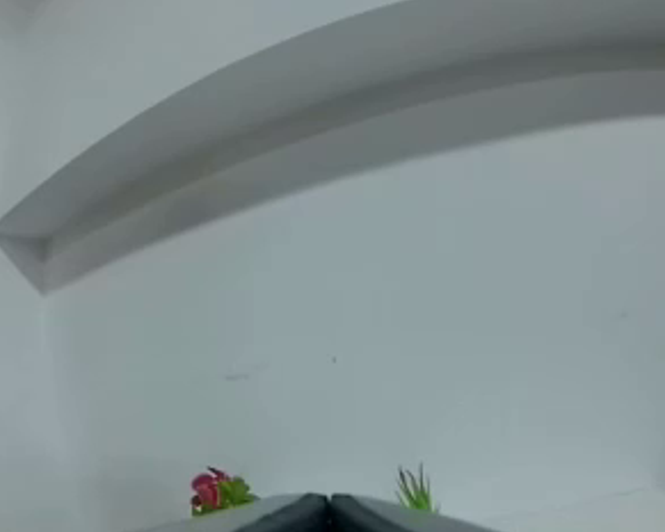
Query: Tell me the distance from the camera to the point at 42,167.
A. 60cm
B. 43cm
Result: A
Query: From where the camera is, is the point at 74,67 the more distant one compared to the point at 620,494?
A. No
B. Yes
Result: B
Query: In this picture, how far from the camera is the point at 325,460?
A. 29cm
B. 49cm
C. 82cm
D. 17cm
Result: B
Query: Checking: how far is the point at 631,250 from my camera right now?
A. 77cm
B. 24cm
C. 43cm
D. 138cm
Result: C
